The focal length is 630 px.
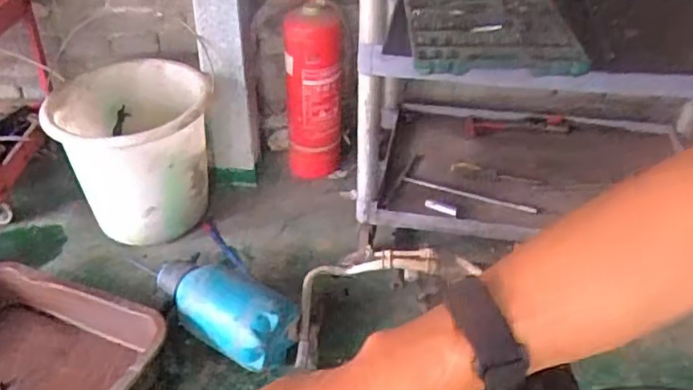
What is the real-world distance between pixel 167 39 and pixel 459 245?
0.794 m

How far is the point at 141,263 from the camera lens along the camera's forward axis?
125.0 cm

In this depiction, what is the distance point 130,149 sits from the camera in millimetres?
1116

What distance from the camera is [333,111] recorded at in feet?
4.723

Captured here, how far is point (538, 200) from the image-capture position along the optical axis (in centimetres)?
128.1

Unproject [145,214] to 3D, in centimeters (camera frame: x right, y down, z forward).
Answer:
(-39.8, 3.9, 122.8)

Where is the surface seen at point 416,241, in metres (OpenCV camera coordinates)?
(0.143, 0.095, 1.317)

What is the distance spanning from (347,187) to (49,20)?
2.580ft

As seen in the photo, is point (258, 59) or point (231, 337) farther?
point (258, 59)

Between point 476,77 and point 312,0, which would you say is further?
point 312,0

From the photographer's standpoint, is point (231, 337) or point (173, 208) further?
point (173, 208)

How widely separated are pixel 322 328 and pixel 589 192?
0.585m

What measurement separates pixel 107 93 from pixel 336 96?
49.8 centimetres

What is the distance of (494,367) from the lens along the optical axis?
337 mm

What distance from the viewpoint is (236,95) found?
1357mm

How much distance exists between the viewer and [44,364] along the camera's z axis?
107.8 centimetres

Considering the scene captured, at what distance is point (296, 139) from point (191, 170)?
0.970 feet

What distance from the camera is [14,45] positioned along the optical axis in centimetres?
132.3

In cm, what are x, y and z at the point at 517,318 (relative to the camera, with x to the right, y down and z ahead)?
(8.8, 6.3, 33.6)

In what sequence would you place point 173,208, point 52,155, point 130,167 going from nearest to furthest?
point 130,167
point 173,208
point 52,155

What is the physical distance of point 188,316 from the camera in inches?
42.88

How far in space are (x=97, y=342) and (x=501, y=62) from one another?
2.775 feet

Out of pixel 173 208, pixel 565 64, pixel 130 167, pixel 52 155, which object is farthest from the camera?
pixel 52 155
